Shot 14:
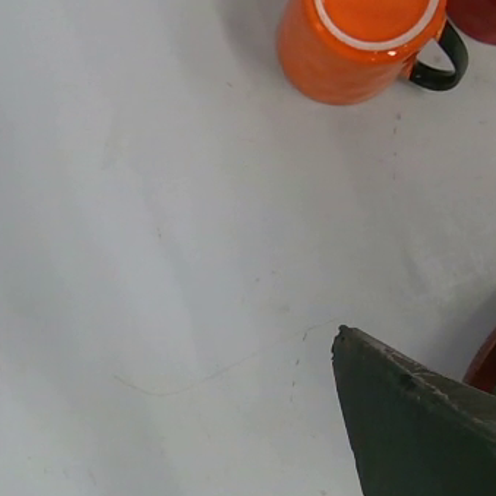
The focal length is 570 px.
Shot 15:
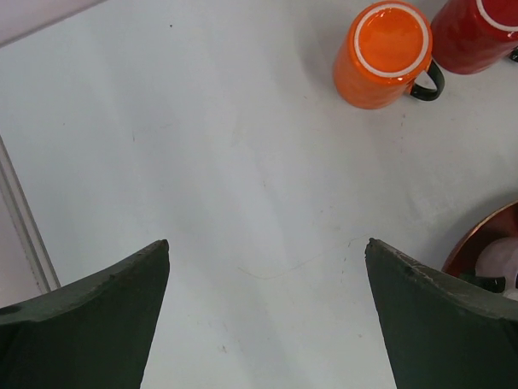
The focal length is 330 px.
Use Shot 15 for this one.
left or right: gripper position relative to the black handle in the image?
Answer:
Left
